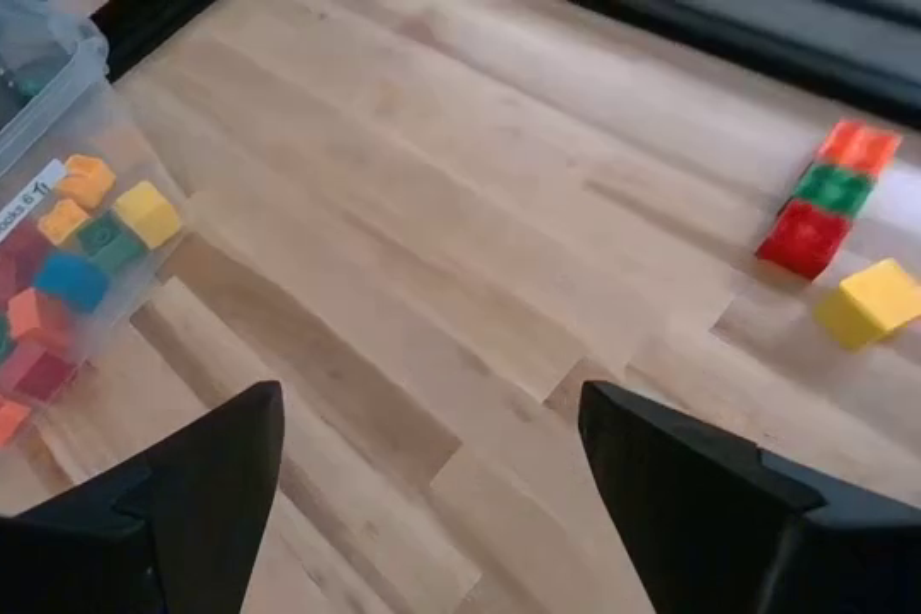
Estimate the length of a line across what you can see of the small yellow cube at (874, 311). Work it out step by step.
True size ≈ 3.2 cm
Edges: (851, 275), (888, 334)
Size in pixels = √((888 − 851)² + (334 − 275)²) = 70 px
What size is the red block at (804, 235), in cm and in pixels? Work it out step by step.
True size ≈ 3.5 cm
Edges: (790, 269), (816, 208)
Size in pixels = √((816 − 790)² + (269 − 208)²) = 66 px
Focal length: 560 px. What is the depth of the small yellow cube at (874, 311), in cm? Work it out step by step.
Depth = focal length × true size / size in pixels = 560 × 3.2 / 70 = 25.6 cm
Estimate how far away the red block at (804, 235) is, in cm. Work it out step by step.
Depth = focal length × true size / size in pixels = 560 × 3.5 / 66 = 29.7 cm
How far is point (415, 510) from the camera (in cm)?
29.2
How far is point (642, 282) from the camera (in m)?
0.324
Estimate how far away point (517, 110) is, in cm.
40.0
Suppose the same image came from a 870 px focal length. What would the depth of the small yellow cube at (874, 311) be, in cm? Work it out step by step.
Depth = focal length × true size / size in pixels = 870 × 3.2 / 70 = 39.8 cm
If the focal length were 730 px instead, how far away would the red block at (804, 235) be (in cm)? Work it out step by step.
Depth = focal length × true size / size in pixels = 730 × 3.5 / 66 = 38.7 cm
